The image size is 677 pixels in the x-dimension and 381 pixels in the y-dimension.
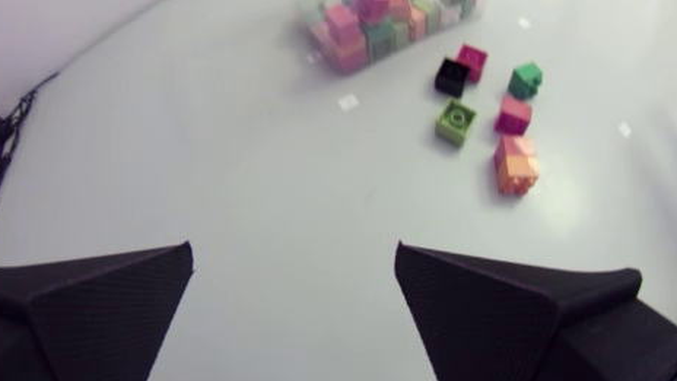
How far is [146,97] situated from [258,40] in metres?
0.18

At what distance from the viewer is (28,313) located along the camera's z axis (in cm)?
3.4

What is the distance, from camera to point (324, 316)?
25.8cm

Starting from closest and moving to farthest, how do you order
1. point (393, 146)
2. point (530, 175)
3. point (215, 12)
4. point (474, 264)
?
point (474, 264)
point (530, 175)
point (393, 146)
point (215, 12)

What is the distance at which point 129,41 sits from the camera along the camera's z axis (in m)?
0.48

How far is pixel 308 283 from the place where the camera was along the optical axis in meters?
0.27

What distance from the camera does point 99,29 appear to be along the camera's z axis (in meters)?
0.50

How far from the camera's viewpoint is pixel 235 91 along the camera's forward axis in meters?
0.37

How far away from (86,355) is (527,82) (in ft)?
1.22

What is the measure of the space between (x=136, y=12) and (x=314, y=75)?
475 millimetres

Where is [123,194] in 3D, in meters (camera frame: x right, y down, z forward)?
(-0.255, 0.009, 0.335)

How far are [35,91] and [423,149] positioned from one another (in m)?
0.81

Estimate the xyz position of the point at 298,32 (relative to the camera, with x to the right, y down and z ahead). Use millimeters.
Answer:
(-49, -208, 401)

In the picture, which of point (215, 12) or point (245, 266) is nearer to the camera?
point (245, 266)

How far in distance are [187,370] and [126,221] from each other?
0.603 ft

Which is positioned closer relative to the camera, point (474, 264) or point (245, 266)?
point (474, 264)

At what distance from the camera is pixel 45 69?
480mm

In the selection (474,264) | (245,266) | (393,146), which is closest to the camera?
(474,264)

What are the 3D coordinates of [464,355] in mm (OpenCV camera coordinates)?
(34, 43, 75)

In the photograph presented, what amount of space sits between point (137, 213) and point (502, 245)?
1.217 feet

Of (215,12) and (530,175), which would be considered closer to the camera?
(530,175)

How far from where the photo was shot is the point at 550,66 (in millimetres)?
325

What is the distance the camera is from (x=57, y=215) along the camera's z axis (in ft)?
1.11
